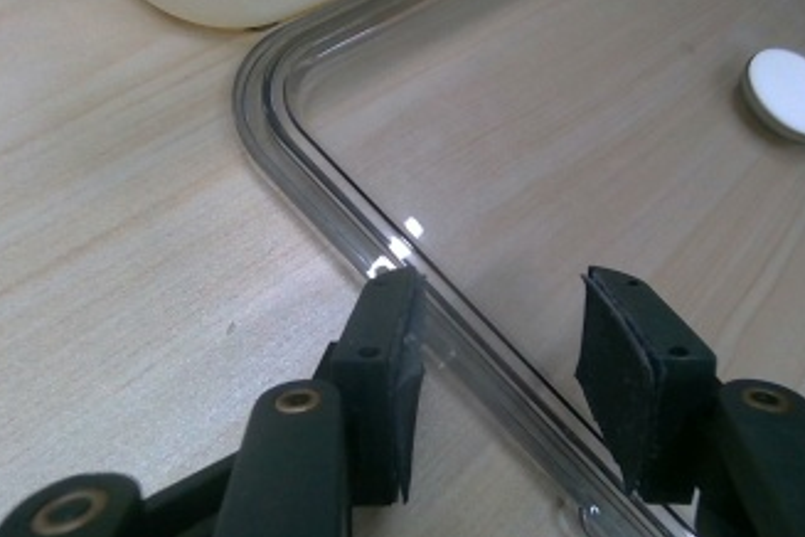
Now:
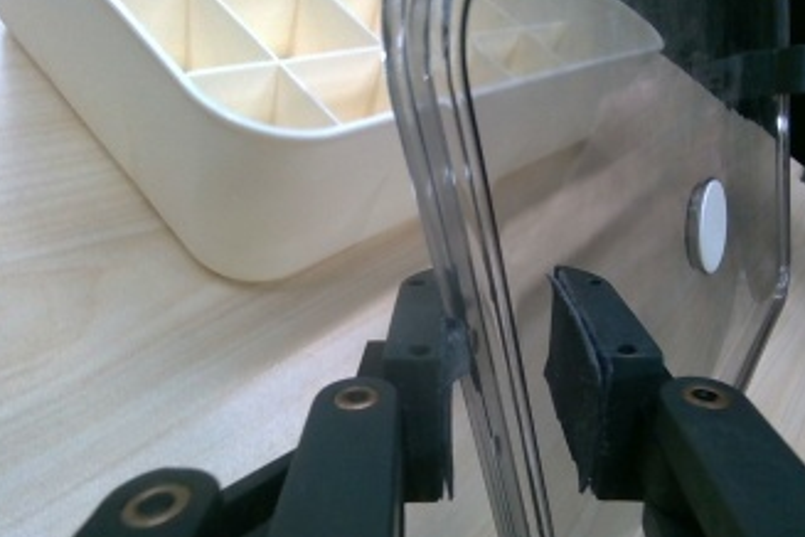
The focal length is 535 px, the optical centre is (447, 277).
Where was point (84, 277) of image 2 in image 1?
out of view
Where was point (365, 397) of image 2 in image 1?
on the gripper
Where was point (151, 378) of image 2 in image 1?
[86, 159]
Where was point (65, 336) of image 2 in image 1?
out of view
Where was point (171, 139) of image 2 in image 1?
out of view
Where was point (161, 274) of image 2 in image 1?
[93, 21]
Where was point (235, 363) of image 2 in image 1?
[209, 140]
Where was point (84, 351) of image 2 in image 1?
out of view
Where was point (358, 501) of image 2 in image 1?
on the gripper
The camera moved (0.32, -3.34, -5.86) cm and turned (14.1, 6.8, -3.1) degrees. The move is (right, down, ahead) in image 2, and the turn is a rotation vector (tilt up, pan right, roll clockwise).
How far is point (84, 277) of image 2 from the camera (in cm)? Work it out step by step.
Match in image 1: out of view, so can't triangulate
Depth: about 17.4 cm
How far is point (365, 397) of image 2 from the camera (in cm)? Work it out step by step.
Match in image 1: it moves with the camera, so can't triangulate
Depth: about 7.1 cm
